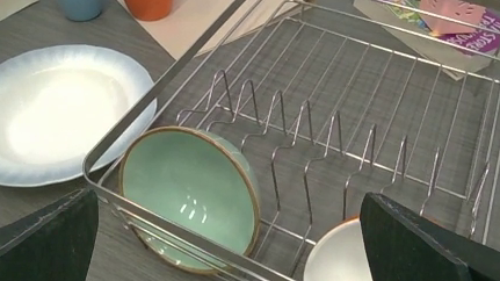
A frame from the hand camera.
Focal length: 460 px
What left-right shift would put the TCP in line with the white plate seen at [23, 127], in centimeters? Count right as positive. -22.6
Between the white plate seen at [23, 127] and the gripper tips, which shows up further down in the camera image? the gripper tips
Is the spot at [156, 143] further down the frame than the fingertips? no
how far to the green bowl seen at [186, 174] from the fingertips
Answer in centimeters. 21.1
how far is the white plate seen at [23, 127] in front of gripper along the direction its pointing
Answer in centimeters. 24.7
